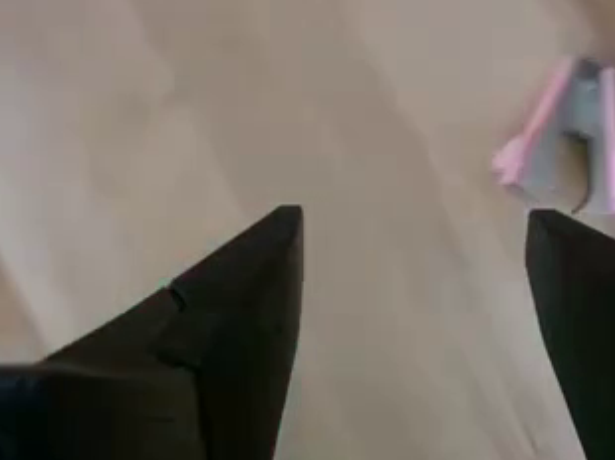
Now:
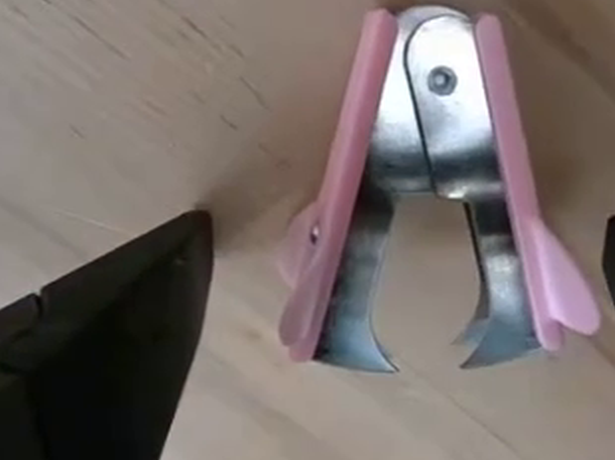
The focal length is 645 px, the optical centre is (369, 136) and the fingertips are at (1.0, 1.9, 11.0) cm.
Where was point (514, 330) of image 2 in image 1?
[601, 199]
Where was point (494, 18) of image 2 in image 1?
[613, 69]
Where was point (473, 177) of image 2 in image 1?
[593, 131]
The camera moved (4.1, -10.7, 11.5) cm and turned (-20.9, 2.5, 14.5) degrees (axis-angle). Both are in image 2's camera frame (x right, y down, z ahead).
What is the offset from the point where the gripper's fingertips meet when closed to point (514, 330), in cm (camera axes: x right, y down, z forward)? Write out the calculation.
In image 1: (601, 199)
Lens distortion: small
With the camera's turn undone = (601, 199) rotated by (20.9, -2.5, -14.5) degrees = (558, -97)
Shift in y = -97 - 330 = -427 px
Pixels from centre = -97 - 136 = -233 px
Depth = (focal length · move down - pixels from centre · move ahead) / shift = (645 · (-10.7) - (-233) · 11.5) / (-427) = (-6901.5 - (-2679.5)) / (-427) = -4222 / (-427) = 9.9 cm
Right of the camera = (x - centre x) · depth / focal length = (514 - 369) · 9.9 / 645 = 2.2 cm
Down from the camera = (y - centre y) · depth / focal length = (330 - 136) · 9.9 / 645 = 3.0 cm
Offset = (right, down, depth) - fingertips = (2.2, 3.0, 9.9) - (1.0, 1.9, 11.0) = (1.2, 1.1, -1.1) cm
Would closing now pinch that exact spot? yes
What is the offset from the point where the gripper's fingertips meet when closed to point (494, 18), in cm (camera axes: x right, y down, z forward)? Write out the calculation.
In image 1: (613, 69)
Lens distortion: small
With the camera's turn undone = (613, 69) rotated by (20.9, -2.5, -14.5) degrees = (552, -251)
Shift in y = -251 - 18 = -269 px
Pixels from centre = -251 - 136 = -387 px
Depth = (focal length · move down - pixels from centre · move ahead) / shift = (645 · (-10.7) - (-387) · 11.5) / (-269) = (-6901.5 - (-4450.5)) / (-269) = -2451 / (-269) = 9.1 cm
Right of the camera = (x - centre x) · depth / focal length = (494 - 369) · 9.1 / 645 = 1.8 cm
Down from the camera = (y - centre y) · depth / focal length = (18 - 136) · 9.1 / 645 = -1.7 cm
Offset = (right, down, depth) - fingertips = (1.8, -1.7, 9.1) - (1.0, 1.9, 11.0) = (0.8, -3.6, -1.9) cm
Would closing now pinch that exact spot? no
